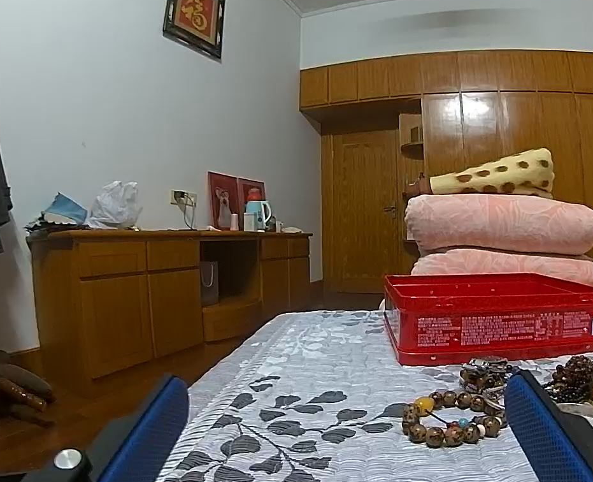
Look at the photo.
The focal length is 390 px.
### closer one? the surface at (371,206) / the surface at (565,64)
The surface at (565,64)

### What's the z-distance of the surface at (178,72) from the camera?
2.46 m

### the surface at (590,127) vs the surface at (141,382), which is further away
The surface at (590,127)

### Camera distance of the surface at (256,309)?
2.44 m

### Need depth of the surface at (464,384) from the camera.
0.28 m

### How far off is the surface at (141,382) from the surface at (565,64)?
4.19 m

